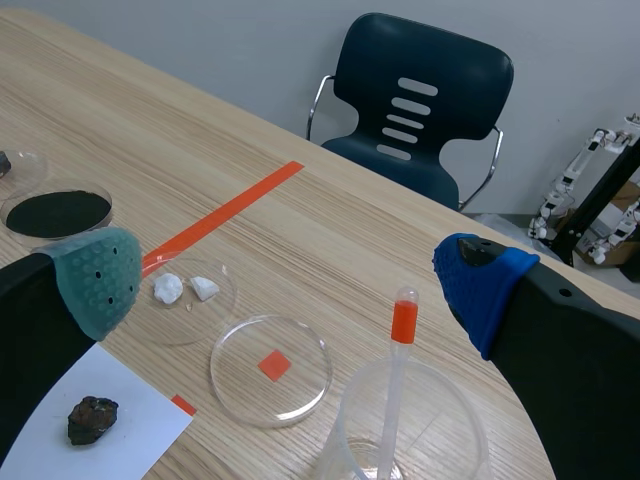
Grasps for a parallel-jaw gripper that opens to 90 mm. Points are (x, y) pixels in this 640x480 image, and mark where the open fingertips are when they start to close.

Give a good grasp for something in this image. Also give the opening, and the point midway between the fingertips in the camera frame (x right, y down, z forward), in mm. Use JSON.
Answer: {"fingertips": [[145, 272], [193, 315]], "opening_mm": 62, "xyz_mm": [-132, 46, 326]}

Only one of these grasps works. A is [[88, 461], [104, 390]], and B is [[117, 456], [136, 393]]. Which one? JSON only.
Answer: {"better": "A", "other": "slips"}

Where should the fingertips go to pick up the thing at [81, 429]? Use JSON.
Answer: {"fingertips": [[48, 448], [137, 401]]}

